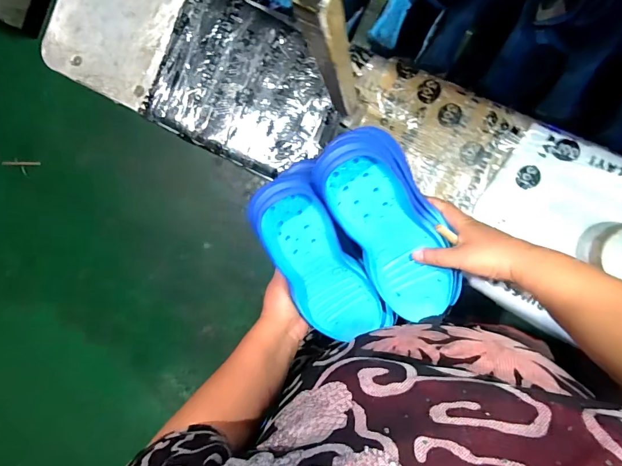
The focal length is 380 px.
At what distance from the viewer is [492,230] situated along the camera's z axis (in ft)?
1.483

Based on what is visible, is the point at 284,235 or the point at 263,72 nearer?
the point at 284,235

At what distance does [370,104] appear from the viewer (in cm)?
57.6

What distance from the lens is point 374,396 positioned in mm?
253

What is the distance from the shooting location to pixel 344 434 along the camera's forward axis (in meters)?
0.228

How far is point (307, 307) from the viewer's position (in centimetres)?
49.1

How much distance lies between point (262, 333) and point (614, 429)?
339 mm

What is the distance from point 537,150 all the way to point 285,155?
1.185 feet

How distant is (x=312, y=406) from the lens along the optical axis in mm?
259

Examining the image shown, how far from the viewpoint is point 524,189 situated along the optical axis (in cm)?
55.2

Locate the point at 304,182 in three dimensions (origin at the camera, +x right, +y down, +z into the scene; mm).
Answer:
(-8, -53, 405)

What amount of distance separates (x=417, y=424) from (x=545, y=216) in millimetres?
444

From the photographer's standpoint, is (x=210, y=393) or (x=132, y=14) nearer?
(x=210, y=393)

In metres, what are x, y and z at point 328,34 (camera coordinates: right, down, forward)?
(0.013, -0.152, 0.293)

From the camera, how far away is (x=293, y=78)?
1.940ft

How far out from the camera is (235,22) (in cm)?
60.0

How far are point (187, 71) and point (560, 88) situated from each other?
580mm

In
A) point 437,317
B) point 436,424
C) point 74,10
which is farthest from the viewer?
point 74,10

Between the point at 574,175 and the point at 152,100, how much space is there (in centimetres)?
64.7

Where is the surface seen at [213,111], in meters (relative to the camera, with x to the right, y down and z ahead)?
(-0.157, -0.196, 0.613)

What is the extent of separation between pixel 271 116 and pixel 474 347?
1.420 feet

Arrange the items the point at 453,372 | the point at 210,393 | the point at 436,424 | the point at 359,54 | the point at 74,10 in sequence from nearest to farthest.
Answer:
the point at 436,424 < the point at 453,372 < the point at 210,393 < the point at 359,54 < the point at 74,10

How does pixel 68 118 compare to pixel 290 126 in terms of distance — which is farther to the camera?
pixel 68 118
